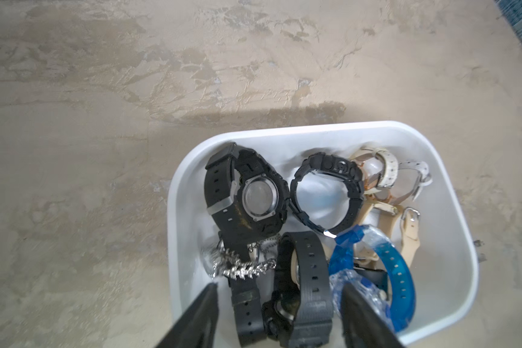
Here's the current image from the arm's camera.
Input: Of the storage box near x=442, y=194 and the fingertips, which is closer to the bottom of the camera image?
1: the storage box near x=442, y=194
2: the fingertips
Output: 2
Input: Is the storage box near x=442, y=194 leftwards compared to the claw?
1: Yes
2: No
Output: 2
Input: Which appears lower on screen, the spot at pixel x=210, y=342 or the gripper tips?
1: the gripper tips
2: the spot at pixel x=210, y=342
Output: 2
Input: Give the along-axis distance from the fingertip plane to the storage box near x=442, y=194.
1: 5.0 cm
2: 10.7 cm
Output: 2
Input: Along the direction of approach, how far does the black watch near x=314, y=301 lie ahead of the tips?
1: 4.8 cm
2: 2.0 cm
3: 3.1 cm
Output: 2
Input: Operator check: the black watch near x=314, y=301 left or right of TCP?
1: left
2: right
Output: 2
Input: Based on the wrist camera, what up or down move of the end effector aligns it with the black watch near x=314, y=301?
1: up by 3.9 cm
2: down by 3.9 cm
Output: 2
